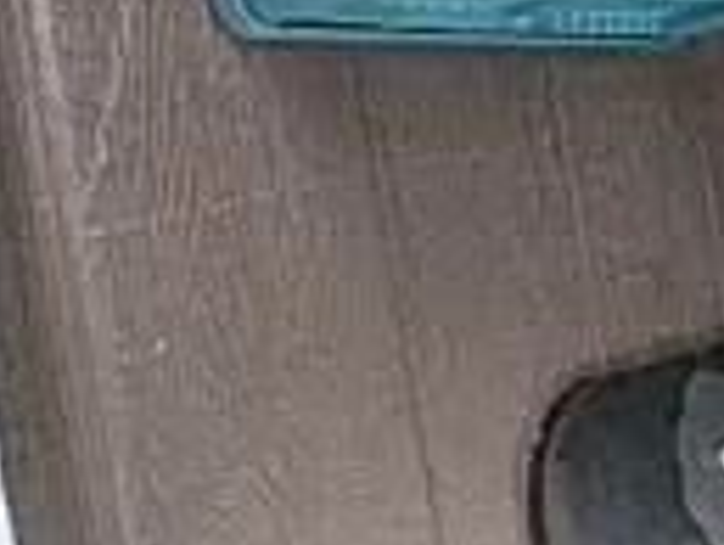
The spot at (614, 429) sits 36 cm from the camera.
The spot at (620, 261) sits 39 cm from the camera.
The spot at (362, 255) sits 31 cm from the camera.
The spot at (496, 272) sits 35 cm from the camera.
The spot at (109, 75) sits 27 cm from the camera.
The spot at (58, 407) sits 26 cm from the camera.
